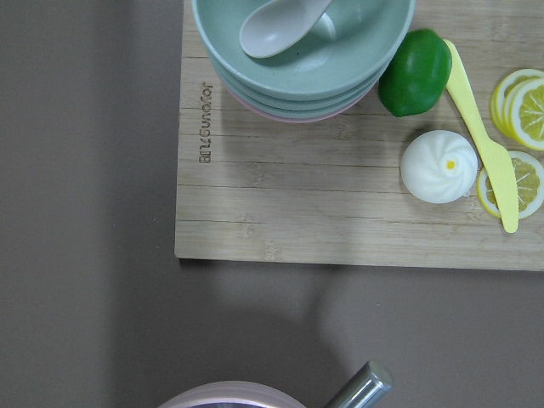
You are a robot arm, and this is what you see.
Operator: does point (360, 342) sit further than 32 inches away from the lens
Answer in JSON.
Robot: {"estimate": false}
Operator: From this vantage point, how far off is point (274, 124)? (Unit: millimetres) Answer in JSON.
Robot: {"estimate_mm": 339}
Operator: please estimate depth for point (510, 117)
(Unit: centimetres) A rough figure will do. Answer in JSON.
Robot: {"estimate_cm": 33}
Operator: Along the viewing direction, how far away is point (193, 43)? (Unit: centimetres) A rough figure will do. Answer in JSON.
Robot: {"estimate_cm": 34}
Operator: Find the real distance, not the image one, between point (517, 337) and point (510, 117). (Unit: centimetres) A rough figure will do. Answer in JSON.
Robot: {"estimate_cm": 19}
